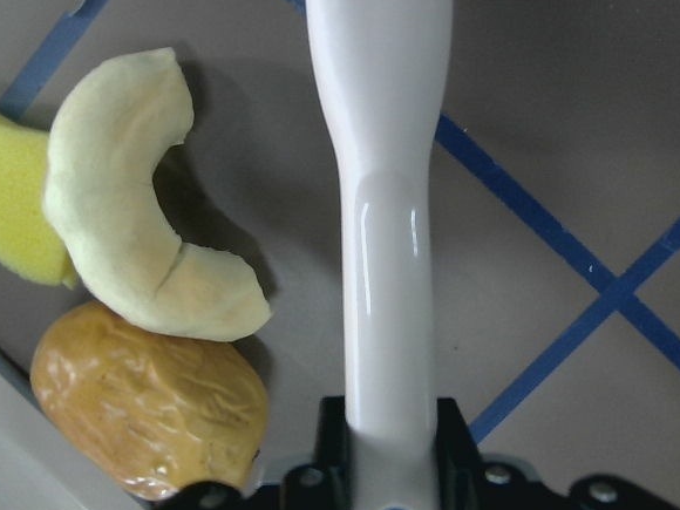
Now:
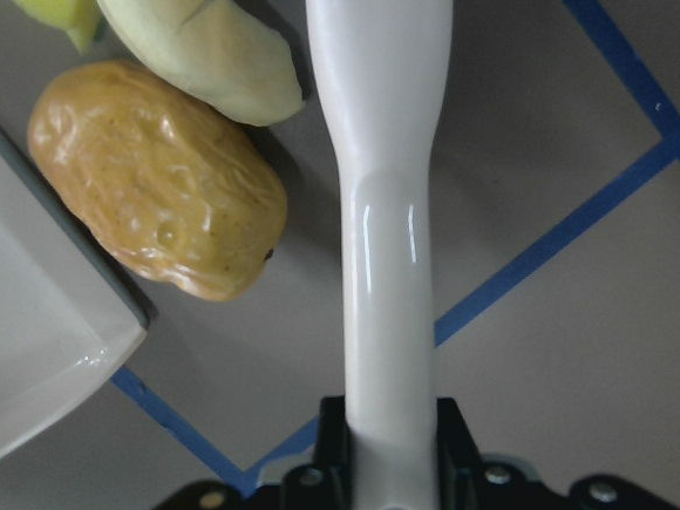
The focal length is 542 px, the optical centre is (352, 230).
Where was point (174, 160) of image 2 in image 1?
[161, 402]
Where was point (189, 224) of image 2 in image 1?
[180, 456]
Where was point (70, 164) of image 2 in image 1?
[71, 414]
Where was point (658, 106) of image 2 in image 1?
[591, 267]
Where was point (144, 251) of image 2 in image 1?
[142, 481]
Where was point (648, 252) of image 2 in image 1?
[604, 392]
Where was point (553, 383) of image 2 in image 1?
out of view
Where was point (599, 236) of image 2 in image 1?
[557, 384]
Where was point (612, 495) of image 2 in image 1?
on the gripper
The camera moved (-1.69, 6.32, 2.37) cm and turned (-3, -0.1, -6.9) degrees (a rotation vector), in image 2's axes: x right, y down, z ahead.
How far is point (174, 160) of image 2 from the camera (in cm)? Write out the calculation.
Match in image 1: (161, 402)
Lens distortion: small
Without the rotation = (161, 402) rotated by (3, 0.1, 6.9) degrees = (147, 348)
Shift in y = 348 − 160 = 188 px
Pixels from centre = 348 − 230 = 118 px
Depth = (focal length × move down − pixels from centre × move ahead) / shift = (542 × 6.32 − 118 × 2.37) / 188 = (3425.44 − 279.66) / 188 = 3145.78 / 188 = 16.7 cm
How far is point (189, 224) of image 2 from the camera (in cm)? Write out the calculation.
Match in image 1: (180, 456)
Lens distortion: small
Without the rotation = (180, 456) rotated by (3, 0.1, 6.9) degrees = (161, 402)
Shift in y = 402 − 224 = 178 px
Pixels from centre = 402 − 230 = 172 px
Depth = (focal length × move down − pixels from centre × move ahead) / shift = (542 × 6.32 − 172 × 2.37) / 178 = (3425.44 − 407.64) / 178 = 3017.8 / 178 = 17.0 cm
